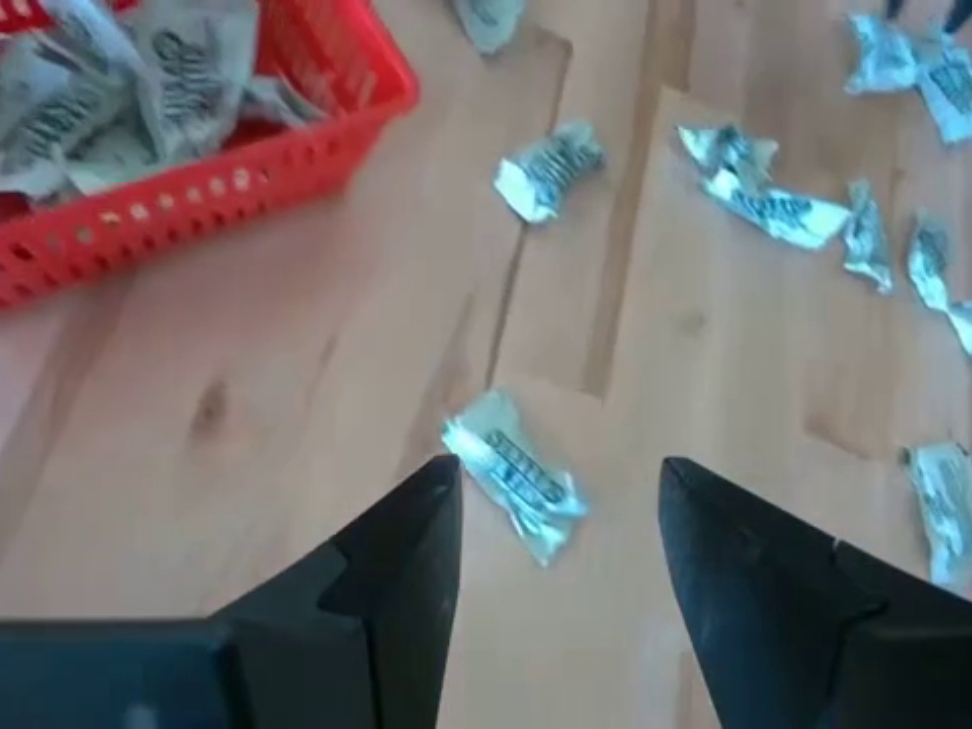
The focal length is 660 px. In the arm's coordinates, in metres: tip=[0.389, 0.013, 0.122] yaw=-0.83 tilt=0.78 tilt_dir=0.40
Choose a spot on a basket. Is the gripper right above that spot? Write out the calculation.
Basket: pixel (33, 252)
Where the gripper would land: (428, 555)
Offset right in the image ≈ -0.111 m
Offset up in the image ≈ 0.065 m
Image right, in the arm's axes = (cos(yaw), sin(yaw)) = (cos(-0.83), sin(-0.83)) = (0.675, -0.738)
Image up, in the arm's axes = (-sin(yaw), cos(yaw)) = (0.738, 0.675)
Move = offset right * image right + offset up * image up = -0.111 * (0.675, -0.738) + 0.065 * (0.738, 0.675) = (-0.027, 0.126) m
Target = tip + move = (0.389, 0.013) + (-0.027, 0.126) = (0.362, 0.139) m
Length of the move = sqrt((-0.027)^2 + 0.126^2) = 0.129 m
Lined up (within 0.02 m)? 0.129 >= 0.02, so no
